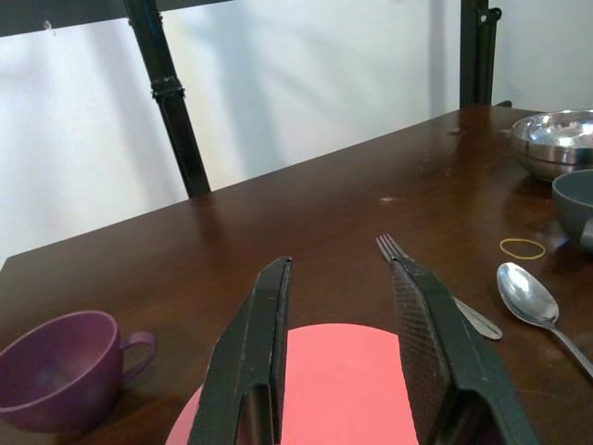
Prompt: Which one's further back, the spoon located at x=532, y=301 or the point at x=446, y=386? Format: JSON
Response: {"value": "spoon located at x=532, y=301"}

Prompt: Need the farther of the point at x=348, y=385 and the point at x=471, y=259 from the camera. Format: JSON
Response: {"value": "point at x=471, y=259"}

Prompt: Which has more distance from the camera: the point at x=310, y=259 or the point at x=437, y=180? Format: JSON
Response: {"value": "point at x=437, y=180"}

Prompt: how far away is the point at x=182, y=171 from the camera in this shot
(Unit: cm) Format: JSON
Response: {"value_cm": 75.8}

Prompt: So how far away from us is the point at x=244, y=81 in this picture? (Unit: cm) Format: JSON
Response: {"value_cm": 79.4}

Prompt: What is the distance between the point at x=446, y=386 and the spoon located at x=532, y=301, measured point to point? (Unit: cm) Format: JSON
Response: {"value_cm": 28.3}

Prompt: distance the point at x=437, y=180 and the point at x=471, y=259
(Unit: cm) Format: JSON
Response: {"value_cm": 20.6}

